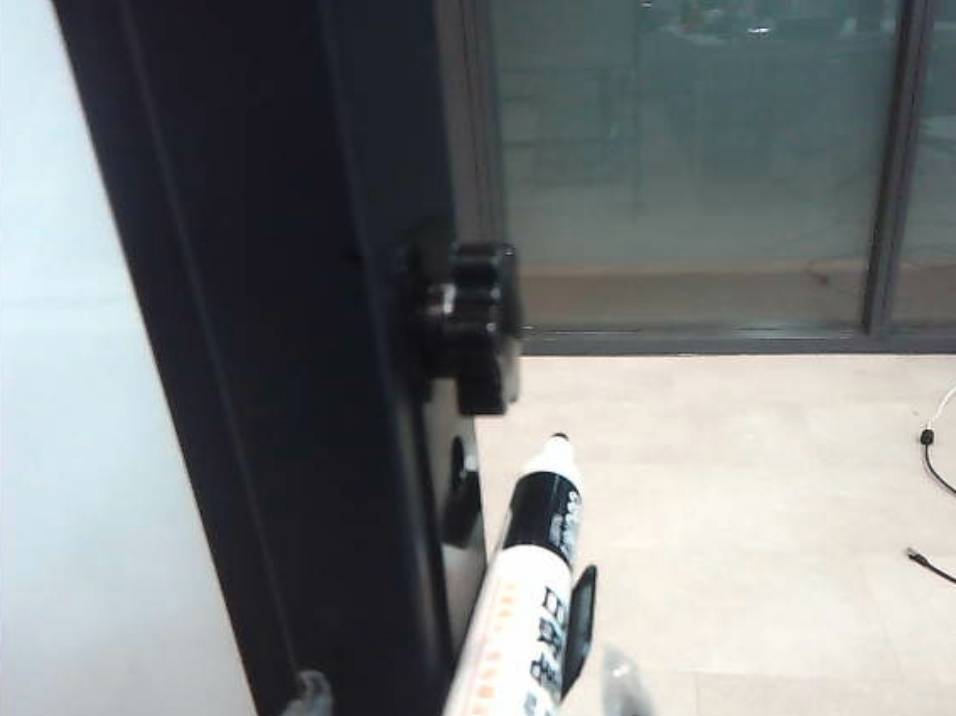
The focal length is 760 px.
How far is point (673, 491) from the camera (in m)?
1.642
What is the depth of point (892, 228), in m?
1.992
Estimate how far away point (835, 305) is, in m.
2.121
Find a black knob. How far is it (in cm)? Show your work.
Location: (474, 307)
Edge pixels: (473, 243), (473, 413)
Apparent span = 413 - 243 = 170 px
True span: about 2.1 cm
Depth = focal length * true span / apparent span = 760 * 2.1 / 170 = 9.4 cm
